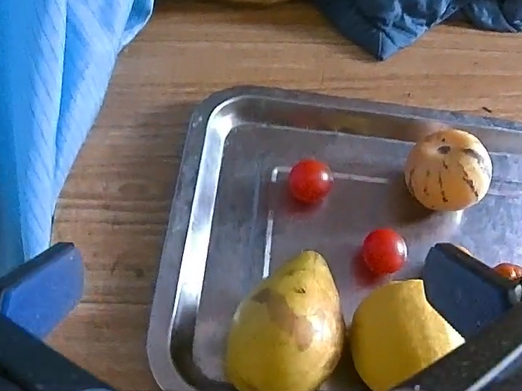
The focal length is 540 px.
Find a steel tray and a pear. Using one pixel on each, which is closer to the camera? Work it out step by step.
Steel tray: at (202, 196), depth ≈ 29.4 cm
Pear: at (287, 327), depth ≈ 20.7 cm
Depths: 20.7 < 29.4
Answer: pear
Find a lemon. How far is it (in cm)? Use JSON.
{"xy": [397, 336], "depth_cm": 21.1}
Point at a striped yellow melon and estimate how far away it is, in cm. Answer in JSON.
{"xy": [448, 171], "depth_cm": 28.2}
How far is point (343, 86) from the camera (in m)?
0.37
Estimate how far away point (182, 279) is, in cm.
25.6
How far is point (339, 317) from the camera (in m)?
0.22
